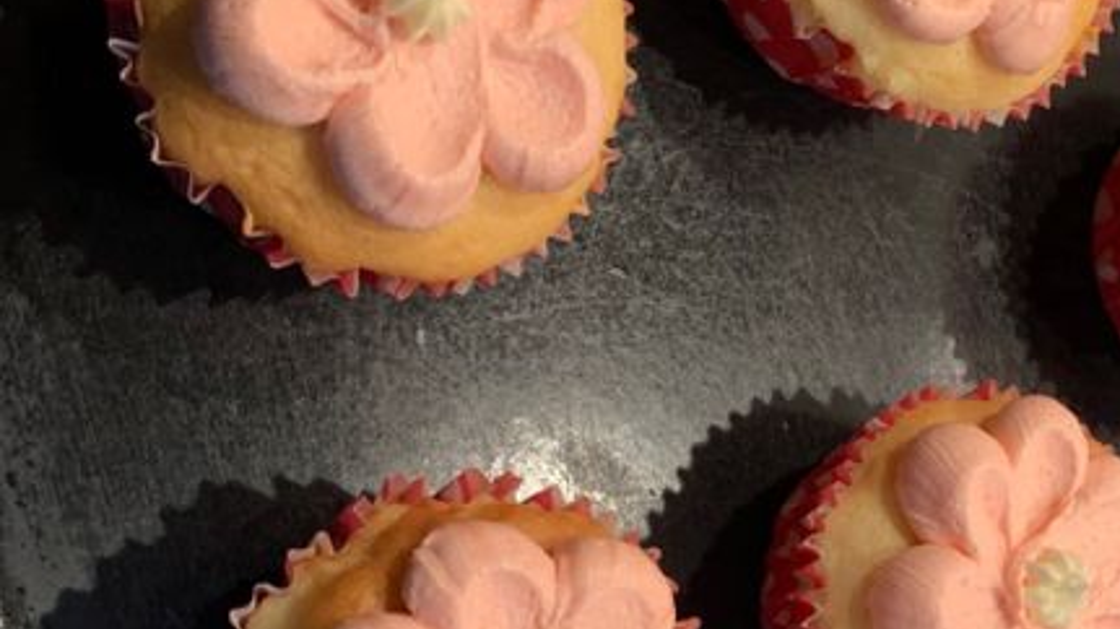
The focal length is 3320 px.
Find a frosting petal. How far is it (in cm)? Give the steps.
Position in the image: (411, 133)
Edges: (378, 222), (469, 22)
Apparent size = √((469 − 378)² + (222 − 22)²) = 220 px
Actual size ≈ 2.7 cm
Depth = focal length × actual size ÷ apparent size = 3320 × 2.7 ÷ 220 = 40.7 cm
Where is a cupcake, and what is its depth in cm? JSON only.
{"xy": [367, 22], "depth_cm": 40.7}
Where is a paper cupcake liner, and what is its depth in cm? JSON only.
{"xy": [219, 193], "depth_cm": 41.3}
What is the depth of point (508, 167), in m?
0.422
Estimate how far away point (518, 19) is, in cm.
41.8
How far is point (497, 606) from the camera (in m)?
0.416
